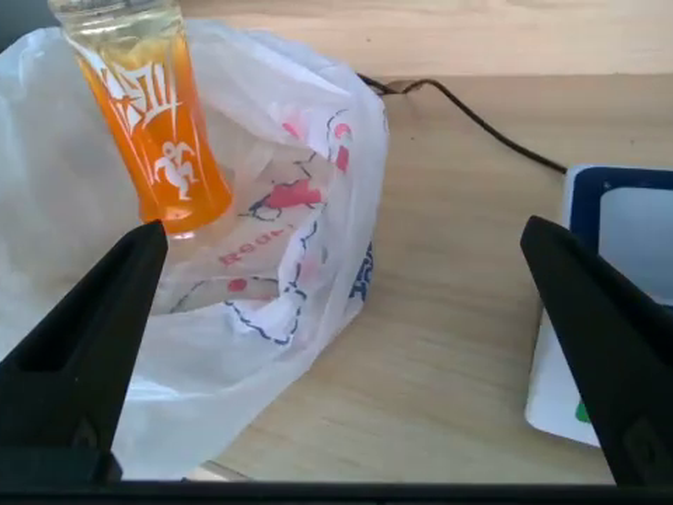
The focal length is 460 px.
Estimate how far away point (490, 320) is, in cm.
23.8
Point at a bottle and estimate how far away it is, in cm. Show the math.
Pixel: (154, 140)
Edge pixels: (106, 123), (195, 84)
Apparent span = sqrt((195 - 106)^2 + (123 - 84)^2) = 97 px
True span ≈ 6.1 cm
Distance = focal length * true span / apparent span = 460 * 6.1 / 97 = 28.9 cm
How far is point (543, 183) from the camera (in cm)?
32.8
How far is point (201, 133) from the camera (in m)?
0.318
